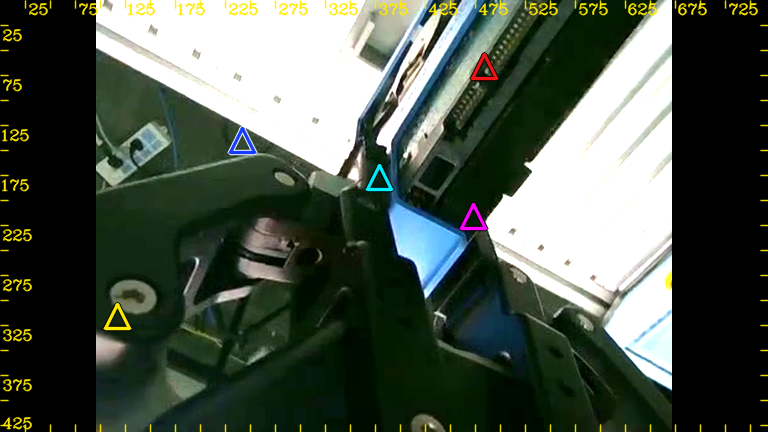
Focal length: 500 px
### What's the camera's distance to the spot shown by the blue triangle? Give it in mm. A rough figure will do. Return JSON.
{"answer_mm": 1343}

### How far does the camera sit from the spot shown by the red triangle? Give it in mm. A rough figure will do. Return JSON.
{"answer_mm": 111}

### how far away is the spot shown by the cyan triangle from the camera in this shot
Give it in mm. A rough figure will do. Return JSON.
{"answer_mm": 130}

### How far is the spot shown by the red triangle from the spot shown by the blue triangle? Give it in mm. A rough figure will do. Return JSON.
{"answer_mm": 1309}

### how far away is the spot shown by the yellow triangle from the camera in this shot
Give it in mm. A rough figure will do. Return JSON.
{"answer_mm": 62}

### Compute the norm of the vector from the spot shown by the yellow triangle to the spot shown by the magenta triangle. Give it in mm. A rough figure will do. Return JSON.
{"answer_mm": 82}

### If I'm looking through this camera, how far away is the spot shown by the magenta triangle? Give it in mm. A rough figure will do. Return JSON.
{"answer_mm": 121}

